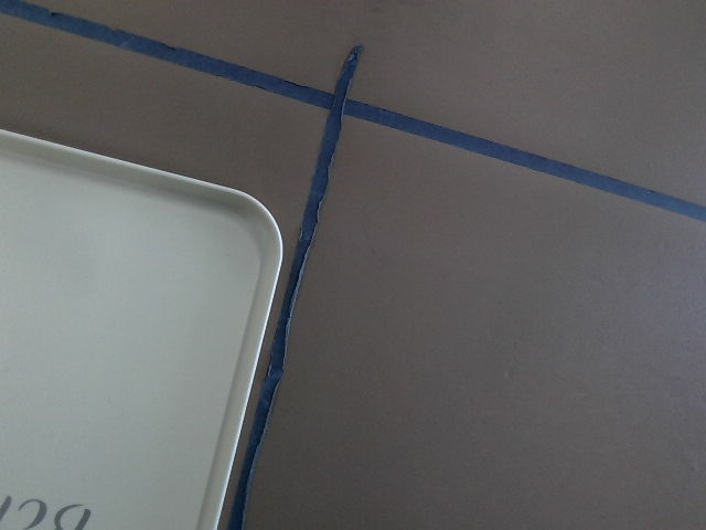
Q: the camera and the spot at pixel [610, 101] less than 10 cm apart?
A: no
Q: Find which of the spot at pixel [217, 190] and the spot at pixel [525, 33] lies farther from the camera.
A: spot at pixel [525, 33]
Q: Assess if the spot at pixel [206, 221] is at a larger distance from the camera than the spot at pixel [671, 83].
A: no
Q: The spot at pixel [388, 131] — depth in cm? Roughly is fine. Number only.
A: 31
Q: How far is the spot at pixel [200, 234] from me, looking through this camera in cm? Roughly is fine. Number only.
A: 29
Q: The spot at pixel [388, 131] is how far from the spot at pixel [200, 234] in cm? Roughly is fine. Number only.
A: 13
